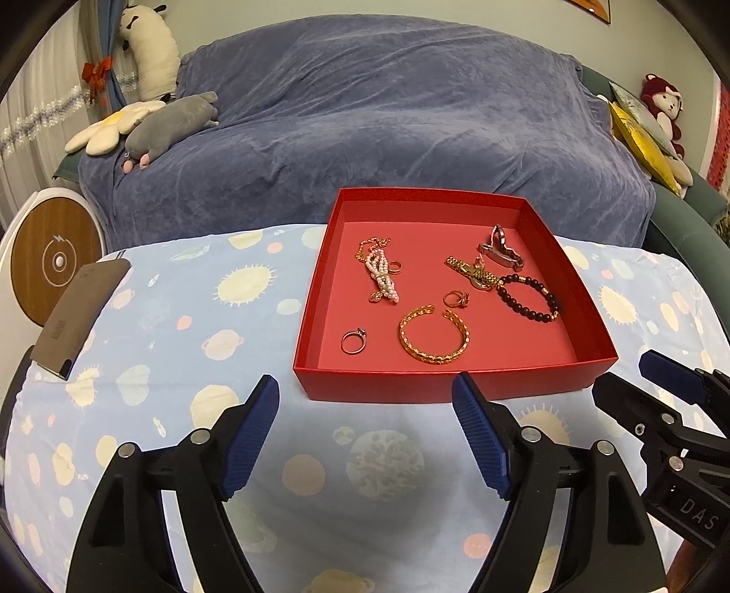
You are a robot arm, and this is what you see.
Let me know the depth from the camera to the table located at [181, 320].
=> about 24.9 cm
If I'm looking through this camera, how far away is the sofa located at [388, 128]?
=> about 66.1 cm
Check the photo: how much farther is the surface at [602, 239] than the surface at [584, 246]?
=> about 38.0 cm
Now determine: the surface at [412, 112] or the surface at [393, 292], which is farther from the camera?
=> the surface at [412, 112]
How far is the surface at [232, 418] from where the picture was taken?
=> about 7.6 cm
